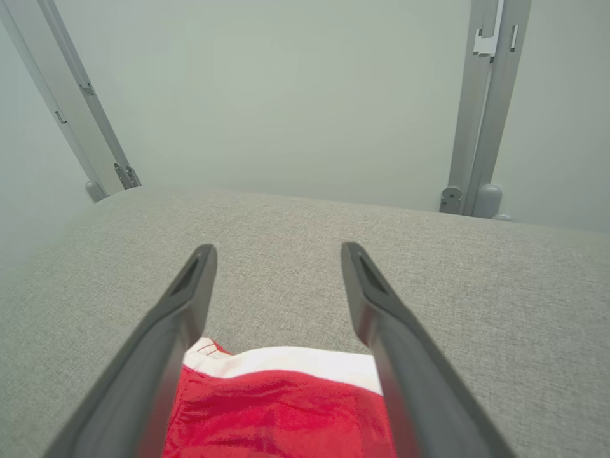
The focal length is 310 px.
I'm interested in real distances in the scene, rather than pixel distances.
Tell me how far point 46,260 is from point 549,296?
1.729 ft

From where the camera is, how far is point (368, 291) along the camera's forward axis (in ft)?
0.29

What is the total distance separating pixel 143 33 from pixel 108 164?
0.46m

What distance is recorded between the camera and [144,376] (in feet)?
0.20

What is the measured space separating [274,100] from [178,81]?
9.39 inches

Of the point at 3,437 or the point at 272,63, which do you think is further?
the point at 272,63

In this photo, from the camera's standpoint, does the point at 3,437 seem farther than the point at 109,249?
No

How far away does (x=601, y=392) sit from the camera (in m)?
0.19

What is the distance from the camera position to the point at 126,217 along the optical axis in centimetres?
43.0

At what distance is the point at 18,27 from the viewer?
2.125 feet

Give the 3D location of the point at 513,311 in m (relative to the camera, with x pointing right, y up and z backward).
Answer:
(0.148, -0.059, -0.240)

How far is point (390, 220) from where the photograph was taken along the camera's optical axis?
1.155 ft

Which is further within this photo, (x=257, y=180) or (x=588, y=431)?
(x=257, y=180)

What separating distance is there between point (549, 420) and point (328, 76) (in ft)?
1.76

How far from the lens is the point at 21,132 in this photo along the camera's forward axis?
2.262ft

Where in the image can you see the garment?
[281,406]

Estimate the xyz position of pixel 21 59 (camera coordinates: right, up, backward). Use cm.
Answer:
(-69.7, 42.2, -67.1)

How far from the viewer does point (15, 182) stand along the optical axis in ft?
2.24
